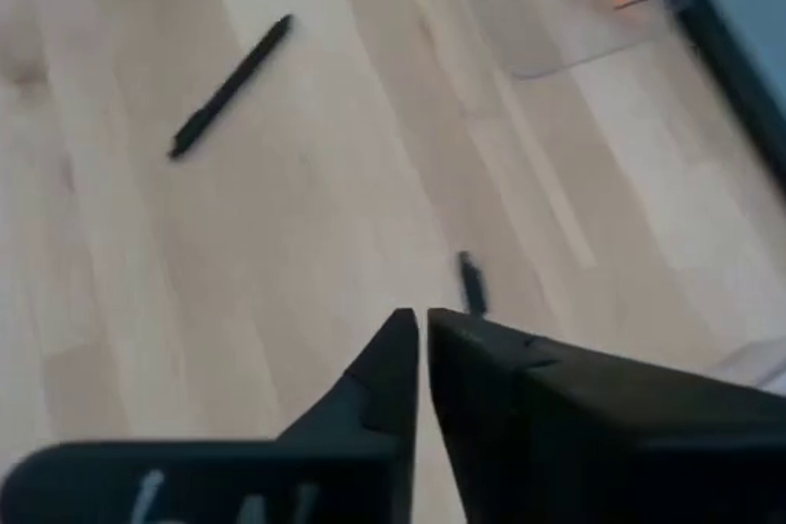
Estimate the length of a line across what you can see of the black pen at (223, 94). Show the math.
Actual size ≈ 14.5 cm
Endpoints: (170, 156), (291, 16)
Size in pixels = sqrt((291 - 170)^2 + (156 - 16)^2) = 185 px
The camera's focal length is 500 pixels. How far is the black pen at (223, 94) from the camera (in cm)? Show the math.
Distance from the camera = focal length * actual size / size in pixels = 500 * 14.5 / 185 = 39.2 cm
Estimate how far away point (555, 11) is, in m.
0.395
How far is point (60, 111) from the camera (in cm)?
37.0
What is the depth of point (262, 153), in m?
0.363
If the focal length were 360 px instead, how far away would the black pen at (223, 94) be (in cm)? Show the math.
Distance from the camera = focal length * actual size / size in pixels = 360 * 14.5 / 185 = 28.2 cm
